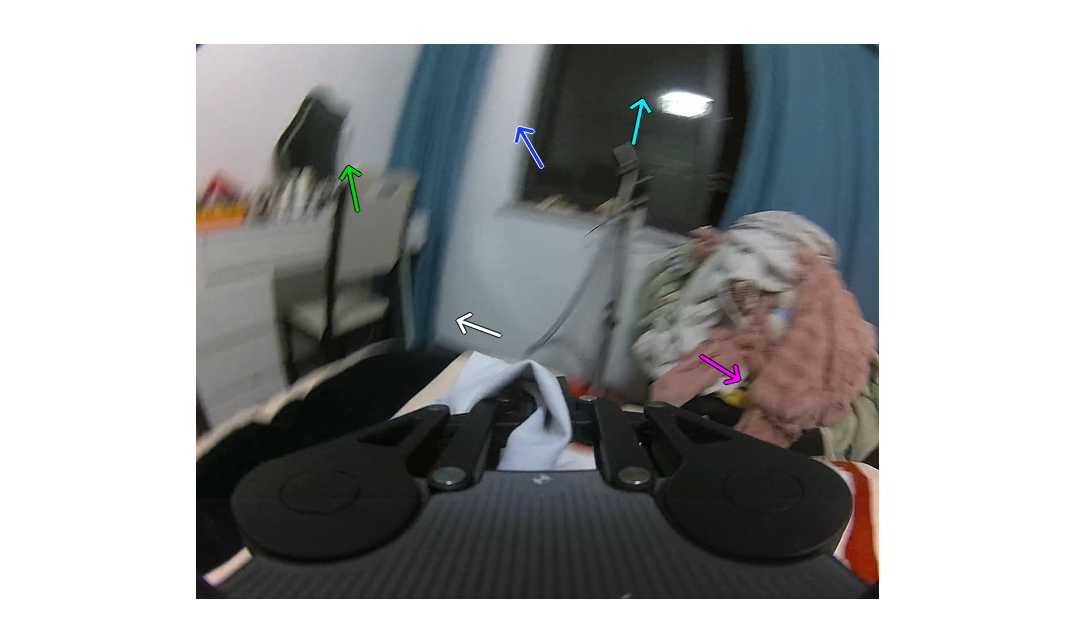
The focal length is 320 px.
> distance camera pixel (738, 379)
0.76m
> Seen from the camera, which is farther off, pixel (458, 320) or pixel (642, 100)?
pixel (458, 320)
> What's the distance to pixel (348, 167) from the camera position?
1.25m
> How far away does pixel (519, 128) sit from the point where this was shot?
1.40m
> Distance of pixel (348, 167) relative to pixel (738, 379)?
1.85m
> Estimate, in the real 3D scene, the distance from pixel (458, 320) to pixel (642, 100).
1.53m
